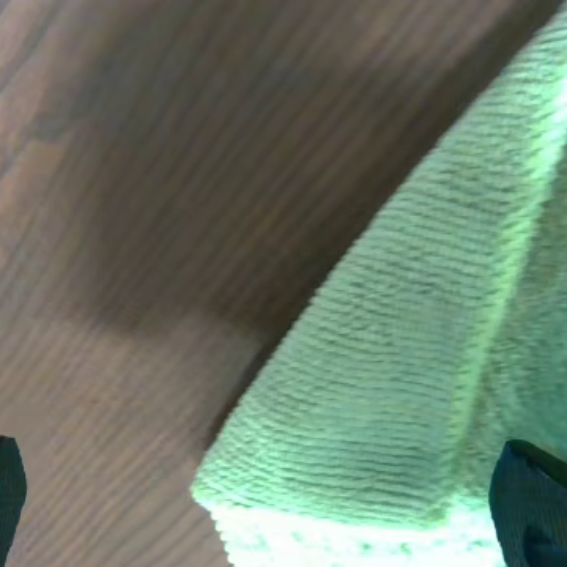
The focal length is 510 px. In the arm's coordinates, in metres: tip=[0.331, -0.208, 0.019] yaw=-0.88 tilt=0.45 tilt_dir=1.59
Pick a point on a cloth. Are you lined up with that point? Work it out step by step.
Cloth: pixel (526, 314)
Where the gripper would land: (275, 426)
Error right in the image ≈ 0.047 m
Error up in the image ≈ 0.027 m
Image right, in the arm's axes = (cos(yaw), sin(yaw)) = (cos(-0.88), sin(-0.88)) = (0.637, -0.771)
Image up, in the arm's axes = (-sin(yaw), cos(yaw)) = (0.771, 0.637)
Move = error right * image right + error up * image up = 0.047 * (0.637, -0.771) + 0.027 * (0.771, 0.637) = (0.051, -0.019) m
Goal = tip + move = (0.331, -0.208) + (0.051, -0.019) = (0.382, -0.227) m
Distance to move = sqrt(0.051^2 + (-0.019)^2) = 0.054 m
Lined up (within 0.02 m)? 0.054 >= 0.02, so no
